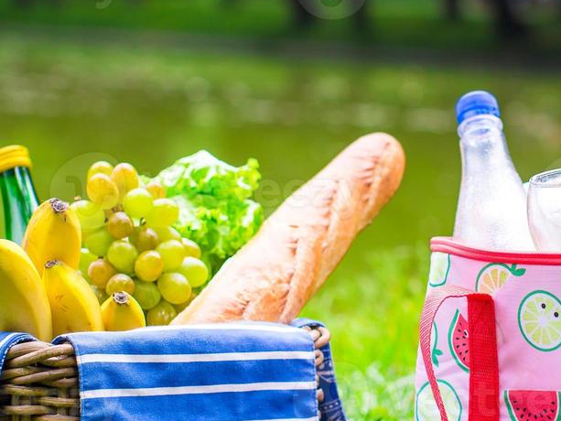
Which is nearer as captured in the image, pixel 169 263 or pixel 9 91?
pixel 169 263

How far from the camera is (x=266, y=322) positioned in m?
2.38

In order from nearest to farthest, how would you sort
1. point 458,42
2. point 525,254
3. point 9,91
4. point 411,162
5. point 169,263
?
point 525,254
point 169,263
point 411,162
point 9,91
point 458,42

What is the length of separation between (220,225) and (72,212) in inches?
20.9

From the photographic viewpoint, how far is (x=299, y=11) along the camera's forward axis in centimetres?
2569

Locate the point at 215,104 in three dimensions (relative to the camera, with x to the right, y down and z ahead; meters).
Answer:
(-0.62, -1.02, 12.50)

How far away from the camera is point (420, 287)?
4321 mm

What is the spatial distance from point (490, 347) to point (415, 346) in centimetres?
139

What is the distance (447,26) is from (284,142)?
14404mm

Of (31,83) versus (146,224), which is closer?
(146,224)

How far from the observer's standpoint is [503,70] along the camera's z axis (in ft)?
61.5

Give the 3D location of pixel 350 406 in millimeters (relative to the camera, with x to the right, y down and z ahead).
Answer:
(165, 459, 2996)

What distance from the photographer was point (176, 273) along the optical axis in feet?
8.35

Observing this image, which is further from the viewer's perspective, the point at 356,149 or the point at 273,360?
the point at 356,149

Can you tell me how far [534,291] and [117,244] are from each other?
0.87 metres

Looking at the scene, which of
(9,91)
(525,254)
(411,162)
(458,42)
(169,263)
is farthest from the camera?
(458,42)

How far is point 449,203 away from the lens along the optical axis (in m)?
7.36

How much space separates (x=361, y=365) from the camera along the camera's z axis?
3.37m

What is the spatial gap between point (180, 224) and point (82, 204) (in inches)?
10.9

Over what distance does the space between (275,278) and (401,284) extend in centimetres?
225

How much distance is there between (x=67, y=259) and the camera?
2.35 m

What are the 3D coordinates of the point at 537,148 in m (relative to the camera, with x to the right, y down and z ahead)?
(1.93, -0.47, 9.56)

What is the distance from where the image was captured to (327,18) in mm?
26548
